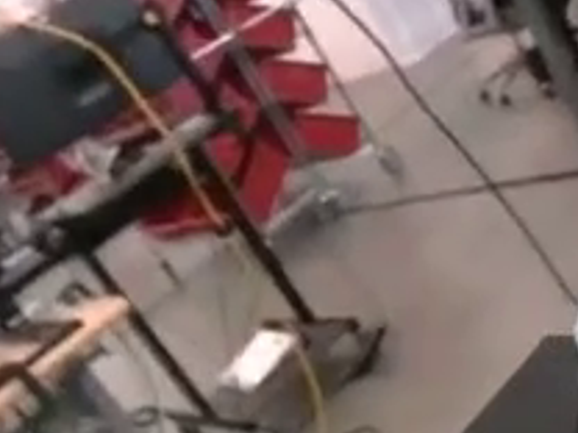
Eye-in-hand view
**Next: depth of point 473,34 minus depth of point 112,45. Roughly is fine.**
~2.4 metres.

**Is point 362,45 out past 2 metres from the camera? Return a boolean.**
True

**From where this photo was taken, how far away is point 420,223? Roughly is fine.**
~4.2 metres.

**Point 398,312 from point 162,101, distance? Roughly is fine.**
~1.2 metres.

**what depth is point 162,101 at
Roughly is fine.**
~3.1 metres.

